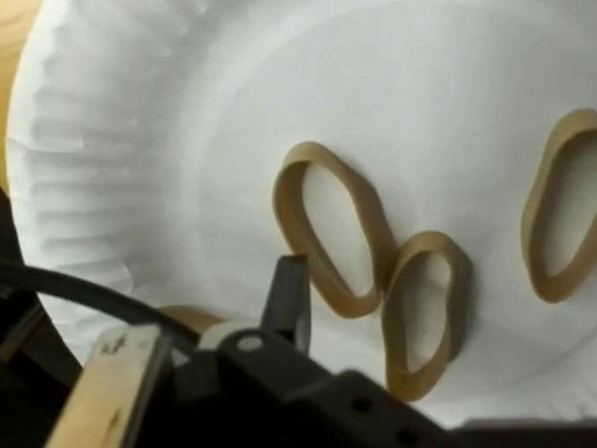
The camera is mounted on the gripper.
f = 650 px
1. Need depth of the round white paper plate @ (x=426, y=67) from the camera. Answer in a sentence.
The camera is separated from the round white paper plate @ (x=426, y=67) by 168 mm.
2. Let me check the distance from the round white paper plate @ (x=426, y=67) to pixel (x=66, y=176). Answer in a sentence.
The direct distance between the round white paper plate @ (x=426, y=67) and pixel (x=66, y=176) works out to 104 mm.
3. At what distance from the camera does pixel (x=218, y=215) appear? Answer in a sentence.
Looking through the camera, pixel (x=218, y=215) is about 197 mm away.
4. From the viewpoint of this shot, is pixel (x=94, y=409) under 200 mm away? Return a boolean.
true
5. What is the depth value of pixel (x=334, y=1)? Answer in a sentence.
The depth of pixel (x=334, y=1) is 163 mm.
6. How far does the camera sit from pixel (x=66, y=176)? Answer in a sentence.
The camera depth at pixel (x=66, y=176) is 189 mm.
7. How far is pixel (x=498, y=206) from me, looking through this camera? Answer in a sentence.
Pixel (x=498, y=206) appears at a camera distance of 183 mm.
